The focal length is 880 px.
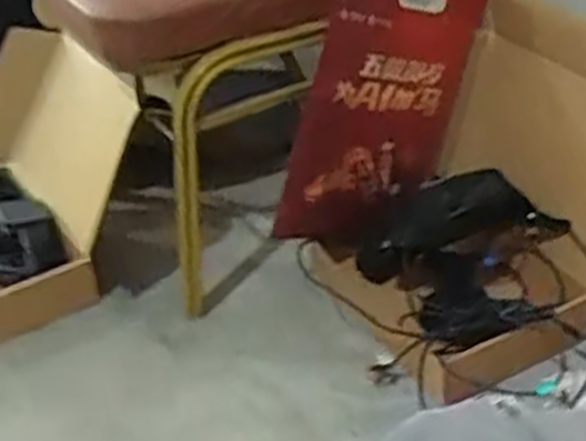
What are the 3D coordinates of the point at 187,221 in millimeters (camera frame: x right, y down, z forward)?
(-145, 2, 1228)

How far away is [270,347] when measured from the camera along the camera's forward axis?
3.890 ft

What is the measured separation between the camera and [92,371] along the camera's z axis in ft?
3.77

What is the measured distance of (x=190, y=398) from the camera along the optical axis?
1.12 metres

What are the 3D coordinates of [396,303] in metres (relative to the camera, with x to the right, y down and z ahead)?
(0.156, 0.125, 1.320)

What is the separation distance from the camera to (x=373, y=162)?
4.060 feet

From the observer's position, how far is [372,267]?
131.2cm

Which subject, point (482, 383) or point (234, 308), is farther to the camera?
point (234, 308)

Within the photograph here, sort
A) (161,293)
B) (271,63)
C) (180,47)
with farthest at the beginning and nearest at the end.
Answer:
(161,293) > (271,63) > (180,47)

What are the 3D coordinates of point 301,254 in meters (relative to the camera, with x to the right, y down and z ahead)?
(0.012, 0.049, 1.271)

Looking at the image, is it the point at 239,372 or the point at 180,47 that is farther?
the point at 239,372

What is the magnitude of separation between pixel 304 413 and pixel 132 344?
0.25 meters

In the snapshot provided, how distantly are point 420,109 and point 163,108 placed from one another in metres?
0.41

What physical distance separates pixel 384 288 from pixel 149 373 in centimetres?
37.4

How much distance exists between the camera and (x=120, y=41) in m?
0.95

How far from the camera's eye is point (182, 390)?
1.13m

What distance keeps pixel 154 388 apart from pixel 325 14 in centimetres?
51.5

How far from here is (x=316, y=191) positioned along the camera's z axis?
46.88 inches

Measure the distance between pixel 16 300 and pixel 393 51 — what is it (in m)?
0.59

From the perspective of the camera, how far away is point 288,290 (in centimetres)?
130.0

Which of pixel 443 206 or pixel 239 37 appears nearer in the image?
pixel 239 37

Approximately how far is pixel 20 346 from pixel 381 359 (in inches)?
18.66

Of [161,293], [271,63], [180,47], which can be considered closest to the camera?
[180,47]
